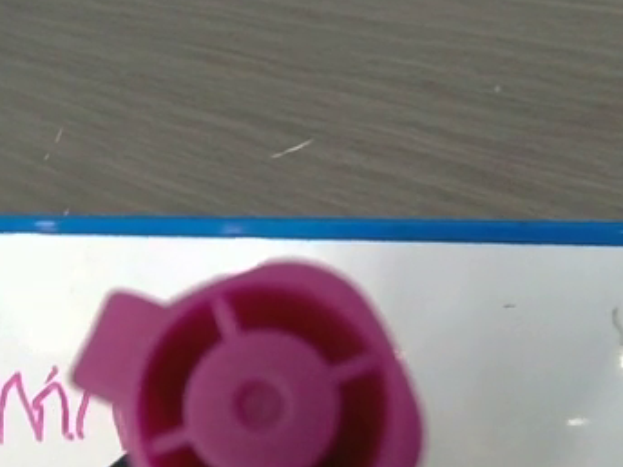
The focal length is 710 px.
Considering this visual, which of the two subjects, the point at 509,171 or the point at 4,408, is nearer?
the point at 4,408

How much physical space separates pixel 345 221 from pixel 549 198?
17.4cm

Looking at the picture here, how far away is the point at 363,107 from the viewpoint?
1.296 feet

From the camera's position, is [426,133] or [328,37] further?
[328,37]

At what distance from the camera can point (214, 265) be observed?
205mm

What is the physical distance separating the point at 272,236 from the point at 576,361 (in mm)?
84

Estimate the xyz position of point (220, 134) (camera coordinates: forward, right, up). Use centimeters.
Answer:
(42.8, -5.5, 5.8)

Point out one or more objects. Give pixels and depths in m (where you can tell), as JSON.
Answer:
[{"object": "marker", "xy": [265, 406]}, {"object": "whiteboard", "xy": [536, 364], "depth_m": 0.177}]

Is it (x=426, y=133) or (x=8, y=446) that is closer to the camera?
(x=8, y=446)

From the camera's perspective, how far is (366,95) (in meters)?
0.398

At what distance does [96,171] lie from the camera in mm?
458

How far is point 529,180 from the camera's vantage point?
0.339m

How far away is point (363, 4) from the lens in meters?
0.427

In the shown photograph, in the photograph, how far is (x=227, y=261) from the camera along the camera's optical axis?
0.203m

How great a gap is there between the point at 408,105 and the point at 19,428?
0.250 meters

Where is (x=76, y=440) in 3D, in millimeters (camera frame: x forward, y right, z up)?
(234, -81, -71)

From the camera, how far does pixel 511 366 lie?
0.587 feet
